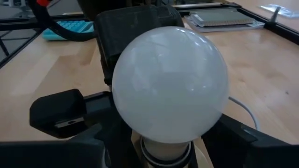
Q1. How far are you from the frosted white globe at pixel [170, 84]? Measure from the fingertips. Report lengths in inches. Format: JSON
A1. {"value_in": 2.0}

